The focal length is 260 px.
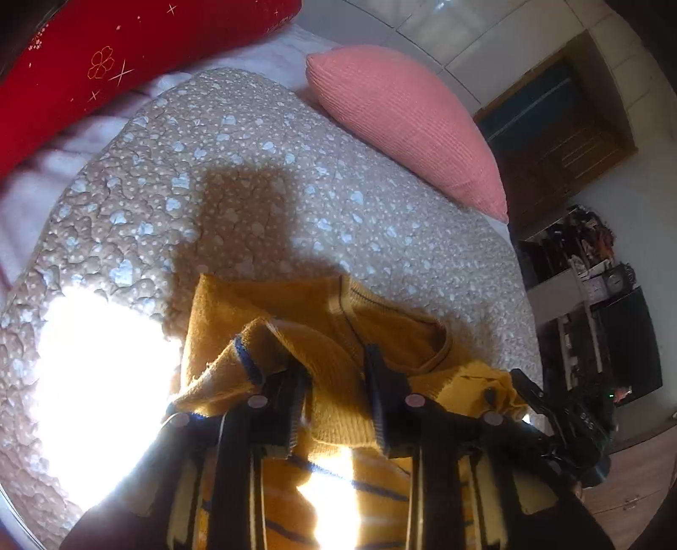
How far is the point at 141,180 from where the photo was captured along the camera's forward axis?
0.153m

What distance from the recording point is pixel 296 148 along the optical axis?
0.845 feet

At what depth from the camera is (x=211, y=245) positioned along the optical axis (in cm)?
17.6

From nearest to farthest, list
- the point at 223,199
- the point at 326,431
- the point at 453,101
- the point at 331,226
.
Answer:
the point at 326,431, the point at 223,199, the point at 331,226, the point at 453,101

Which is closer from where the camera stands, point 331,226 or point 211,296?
point 211,296

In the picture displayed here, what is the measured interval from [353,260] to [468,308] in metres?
0.196

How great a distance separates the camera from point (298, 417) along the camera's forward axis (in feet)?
0.243

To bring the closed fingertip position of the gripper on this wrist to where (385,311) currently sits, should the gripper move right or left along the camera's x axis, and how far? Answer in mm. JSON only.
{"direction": "right", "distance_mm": 45}

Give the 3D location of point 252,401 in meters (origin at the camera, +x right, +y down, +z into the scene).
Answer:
(-0.027, 0.037, 0.074)

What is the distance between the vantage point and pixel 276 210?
221 mm

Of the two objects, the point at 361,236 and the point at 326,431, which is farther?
the point at 361,236

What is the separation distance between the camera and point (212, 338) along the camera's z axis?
0.435 ft

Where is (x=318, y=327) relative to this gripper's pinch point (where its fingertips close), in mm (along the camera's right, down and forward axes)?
(-13, -3, 58)

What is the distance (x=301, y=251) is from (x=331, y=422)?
0.503 ft

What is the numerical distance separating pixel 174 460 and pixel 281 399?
0.132 ft

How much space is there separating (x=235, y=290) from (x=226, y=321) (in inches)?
1.40

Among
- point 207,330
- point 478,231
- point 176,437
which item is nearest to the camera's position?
point 176,437

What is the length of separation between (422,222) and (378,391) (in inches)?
12.12

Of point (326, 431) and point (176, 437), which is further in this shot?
point (326, 431)

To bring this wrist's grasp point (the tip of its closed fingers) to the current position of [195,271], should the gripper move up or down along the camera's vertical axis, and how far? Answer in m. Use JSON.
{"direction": "up", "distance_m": 0.043}

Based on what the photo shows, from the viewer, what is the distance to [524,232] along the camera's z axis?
1.945 meters

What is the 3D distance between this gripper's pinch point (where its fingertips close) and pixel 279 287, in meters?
0.076

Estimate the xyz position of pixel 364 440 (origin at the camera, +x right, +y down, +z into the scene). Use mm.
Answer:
(12, 65, 94)

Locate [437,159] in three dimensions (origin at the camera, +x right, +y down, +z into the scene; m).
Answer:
(0.150, -0.185, 0.335)

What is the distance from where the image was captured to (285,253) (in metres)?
0.212

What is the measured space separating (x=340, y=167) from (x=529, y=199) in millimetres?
2651

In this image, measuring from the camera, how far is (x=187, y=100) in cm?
19.8
